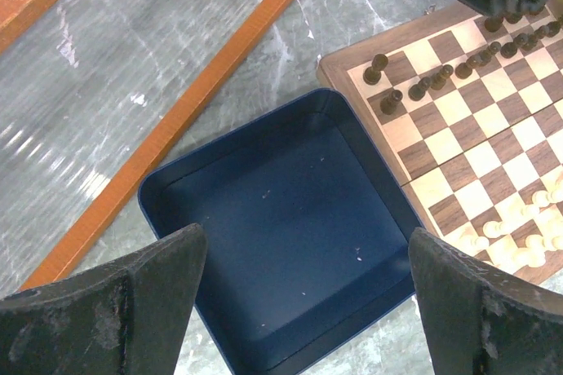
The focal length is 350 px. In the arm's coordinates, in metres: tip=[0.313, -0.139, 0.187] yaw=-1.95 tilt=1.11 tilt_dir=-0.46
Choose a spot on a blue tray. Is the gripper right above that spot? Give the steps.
Blue tray: pixel (289, 191)
Going straight down, the gripper lands at: (282, 249)
Error right in the picture ≈ 0.004 m
Error up in the picture ≈ 0.054 m
Picture right, in the arm's axes = (cos(yaw), sin(yaw)) = (cos(-1.95), sin(-1.95)) = (-0.370, -0.929)
Picture up, in the arm's axes = (-sin(yaw), cos(yaw)) = (0.929, -0.370)
Move = error right · picture right + error up · picture up = 0.004 · (-0.370, -0.929) + 0.054 · (0.929, -0.370) = (0.049, -0.024) m
Target = tip + move = (0.313, -0.139) + (0.049, -0.024) = (0.362, -0.163) m
Length of the move = √(0.049² + (-0.024)²) = 0.055 m
Lined up (within 0.02 m)? 0.055 ≥ 0.02, so no
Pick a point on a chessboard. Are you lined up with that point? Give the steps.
Chessboard: pixel (516, 152)
Going straight down, the gripper lands at: (282, 249)
Error right in the picture ≈ 0.228 m
Error up in the picture ≈ 0.100 m
Picture right, in the arm's axes = (cos(yaw), sin(yaw)) = (cos(-1.95), sin(-1.95)) = (-0.370, -0.929)
Picture up, in the arm's axes = (-sin(yaw), cos(yaw)) = (0.929, -0.370)
Move = error right · picture right + error up · picture up = 0.228 · (-0.370, -0.929) + 0.100 · (0.929, -0.370) = (0.009, -0.249) m
Target = tip + move = (0.313, -0.139) + (0.009, -0.249) = (0.322, -0.388) m
Length of the move = √(0.009² + (-0.249)²) = 0.249 m
Lined up (within 0.02 m)? 0.249 ≥ 0.02, so no
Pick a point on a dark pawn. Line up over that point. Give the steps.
Dark pawn: pixel (373, 72)
Going straight down, the gripper lands at: (282, 249)
Error right in the picture ≈ 0.077 m
Error up in the picture ≈ 0.164 m
Picture right, in the arm's axes = (cos(yaw), sin(yaw)) = (cos(-1.95), sin(-1.95)) = (-0.370, -0.929)
Picture up, in the arm's axes = (-sin(yaw), cos(yaw)) = (0.929, -0.370)
Move = error right · picture right + error up · picture up = 0.077 · (-0.370, -0.929) + 0.164 · (0.929, -0.370) = (0.124, -0.132) m
Target = tip + move = (0.313, -0.139) + (0.124, -0.132) = (0.437, -0.271) m
Length of the move = √(0.124² + (-0.132)²) = 0.181 m
Lined up before the move (within 0.02 m)? 0.181 ≥ 0.02, so no
